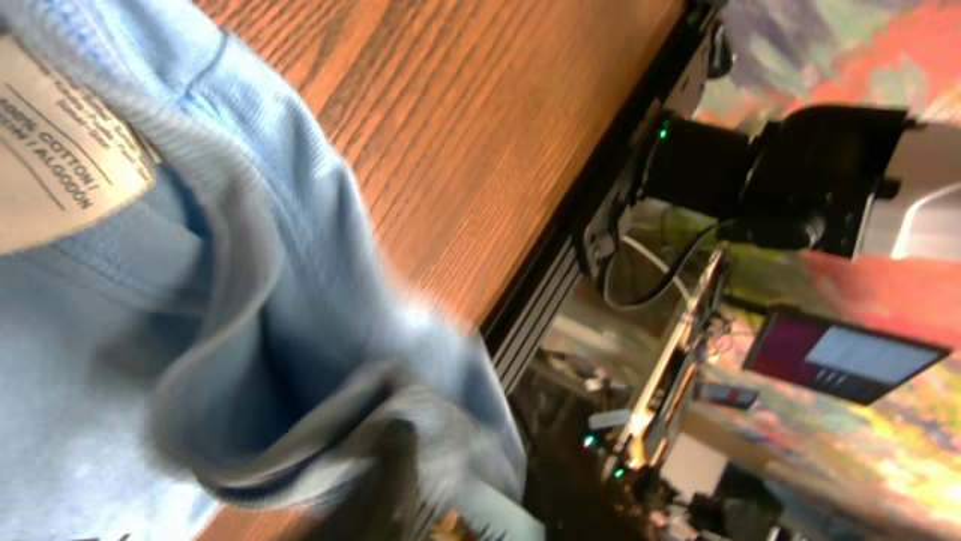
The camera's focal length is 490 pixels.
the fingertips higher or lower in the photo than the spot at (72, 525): Higher
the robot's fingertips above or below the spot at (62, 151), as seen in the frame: Below
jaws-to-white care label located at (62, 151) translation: Left 8.8 cm, up 5.0 cm, forward 3.2 cm
